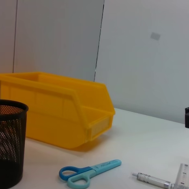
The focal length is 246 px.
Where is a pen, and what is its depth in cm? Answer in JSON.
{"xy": [153, 179], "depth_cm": 39.1}
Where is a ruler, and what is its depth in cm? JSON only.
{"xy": [184, 178], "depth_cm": 42.4}
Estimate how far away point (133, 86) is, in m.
0.871
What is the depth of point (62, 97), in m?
0.450
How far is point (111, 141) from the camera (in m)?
0.549
